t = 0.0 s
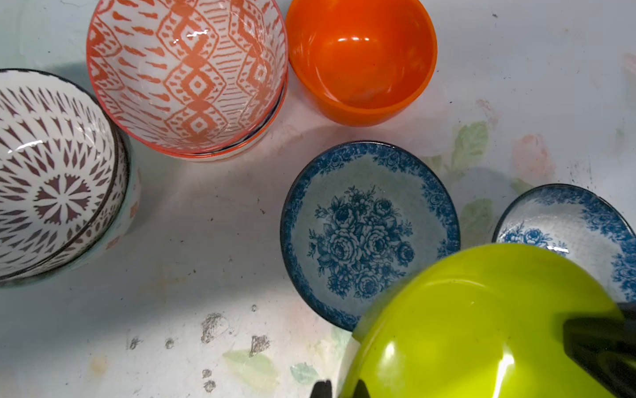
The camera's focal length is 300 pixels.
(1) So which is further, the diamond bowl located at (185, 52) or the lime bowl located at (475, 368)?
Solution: The diamond bowl.
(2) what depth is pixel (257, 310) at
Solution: About 22.3 centimeters.
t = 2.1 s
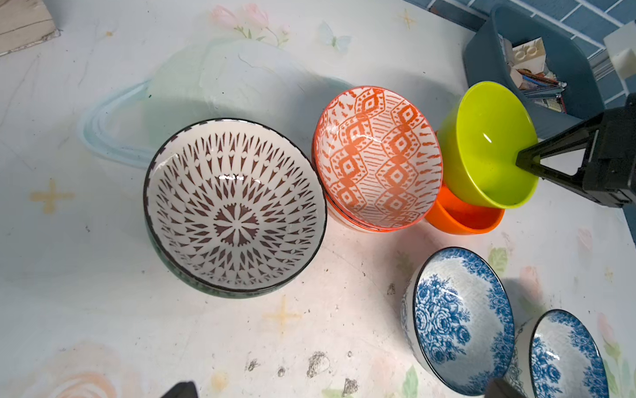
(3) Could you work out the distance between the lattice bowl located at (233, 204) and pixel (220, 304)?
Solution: About 7.5 centimeters.
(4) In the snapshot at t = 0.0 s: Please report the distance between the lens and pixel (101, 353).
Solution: About 21.1 centimeters.
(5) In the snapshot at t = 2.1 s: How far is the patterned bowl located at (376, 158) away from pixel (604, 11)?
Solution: About 57.1 centimeters.
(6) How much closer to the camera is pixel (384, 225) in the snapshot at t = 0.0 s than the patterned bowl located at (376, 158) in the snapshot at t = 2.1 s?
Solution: 6.8 centimeters.
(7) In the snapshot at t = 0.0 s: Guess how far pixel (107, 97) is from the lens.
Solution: About 18.5 centimeters.
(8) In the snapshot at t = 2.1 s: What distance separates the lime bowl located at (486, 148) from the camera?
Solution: About 30.5 centimeters.
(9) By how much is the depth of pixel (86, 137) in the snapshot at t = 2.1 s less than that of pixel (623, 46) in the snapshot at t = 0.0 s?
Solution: 6.0 centimeters.
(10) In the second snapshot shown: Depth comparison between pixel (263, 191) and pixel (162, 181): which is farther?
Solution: Pixel (263, 191).
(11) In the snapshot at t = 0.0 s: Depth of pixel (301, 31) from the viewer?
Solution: About 23.0 centimeters.
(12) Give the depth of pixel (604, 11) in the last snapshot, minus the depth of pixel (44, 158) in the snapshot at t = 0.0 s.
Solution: 29.4 centimeters.
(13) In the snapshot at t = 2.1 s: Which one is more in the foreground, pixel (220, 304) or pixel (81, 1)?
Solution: Pixel (220, 304).
